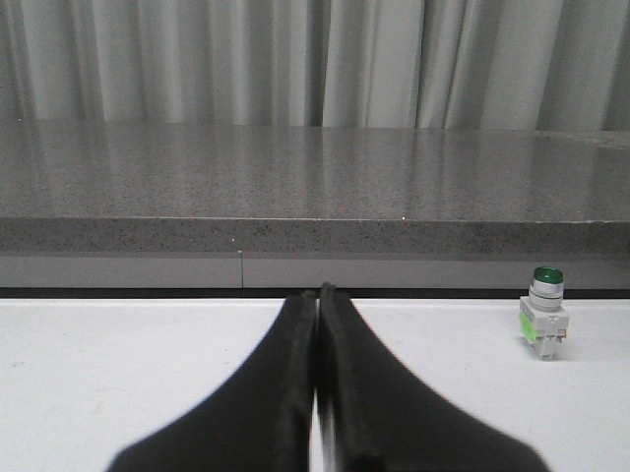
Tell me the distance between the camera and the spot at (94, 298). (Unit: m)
0.541m

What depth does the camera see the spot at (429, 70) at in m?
1.083m

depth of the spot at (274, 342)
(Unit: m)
0.096m

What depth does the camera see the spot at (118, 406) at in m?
0.381m

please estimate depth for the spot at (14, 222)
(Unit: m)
0.505m

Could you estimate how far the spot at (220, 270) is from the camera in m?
0.541m

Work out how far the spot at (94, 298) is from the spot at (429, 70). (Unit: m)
0.846m

